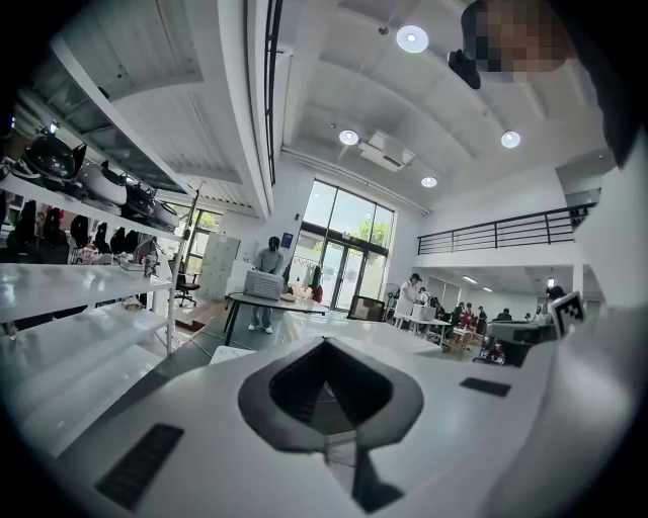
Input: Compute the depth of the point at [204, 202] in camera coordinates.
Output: Depth: 13.2 ft.
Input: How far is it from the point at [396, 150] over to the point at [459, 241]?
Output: Best guess: 11.8 ft.
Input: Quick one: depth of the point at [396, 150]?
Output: I'd estimate 12.2 ft.
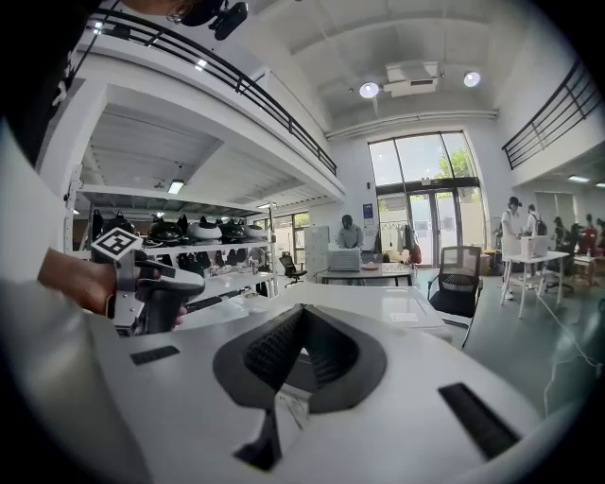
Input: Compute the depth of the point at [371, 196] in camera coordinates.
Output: Depth: 14.1 ft.
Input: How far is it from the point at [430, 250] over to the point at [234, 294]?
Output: Best guess: 17.5 ft.
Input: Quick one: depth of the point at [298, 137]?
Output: I'd estimate 9.4 ft.
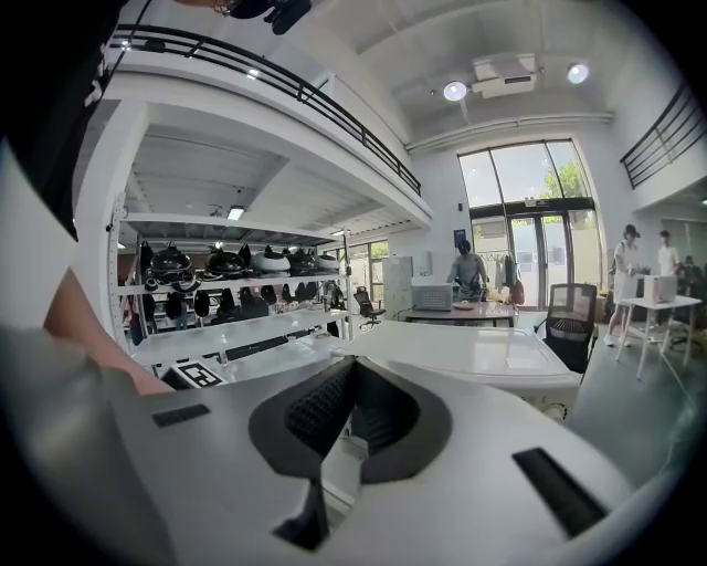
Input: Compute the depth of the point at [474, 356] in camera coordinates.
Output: Depth: 0.8 ft.
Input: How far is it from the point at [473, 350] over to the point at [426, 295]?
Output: Best guess: 5.1 ft.
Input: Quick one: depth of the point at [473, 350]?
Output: I'd estimate 0.9 ft.
